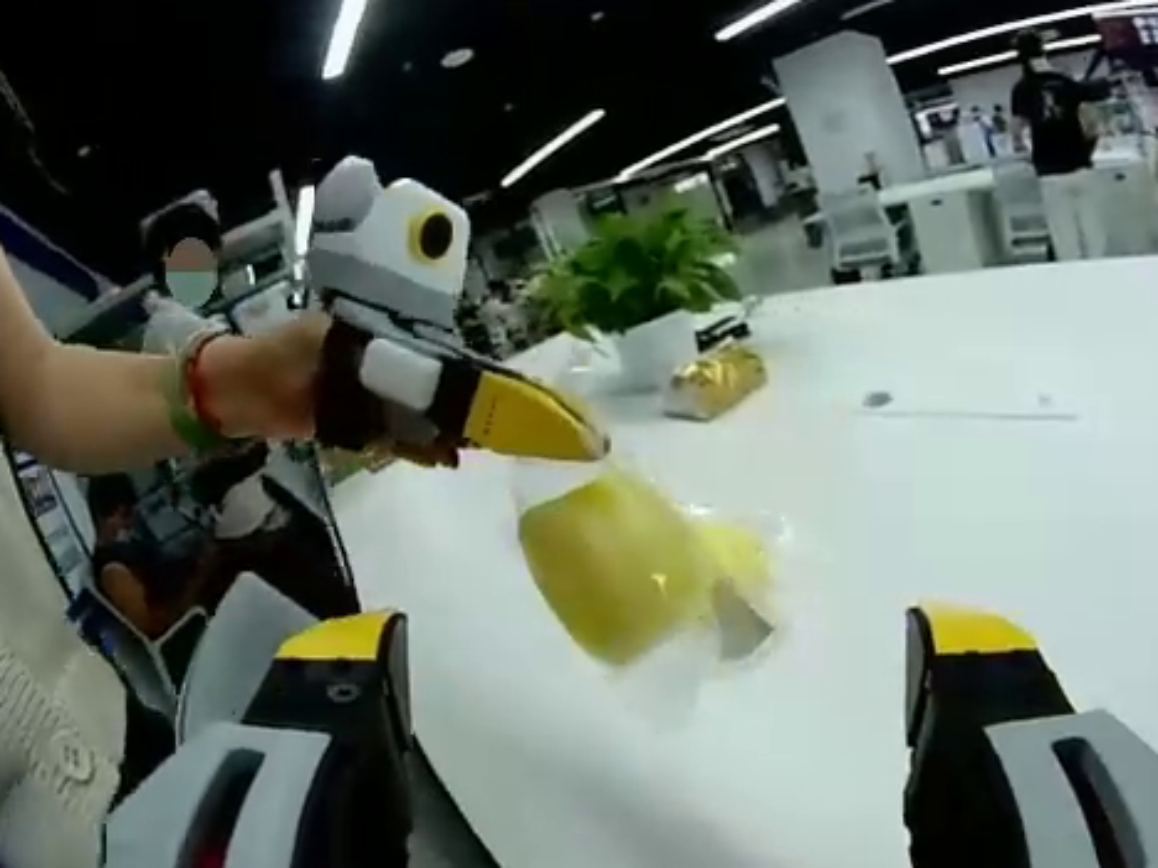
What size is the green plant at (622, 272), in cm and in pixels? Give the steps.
True size ≈ 38.4 cm
Edge pixels: (534, 295), (730, 245)
Apparent size = √((730 − 534)² + (295 − 245)²) = 202 px
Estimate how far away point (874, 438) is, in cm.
53.6
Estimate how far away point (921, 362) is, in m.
0.67
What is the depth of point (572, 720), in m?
0.32
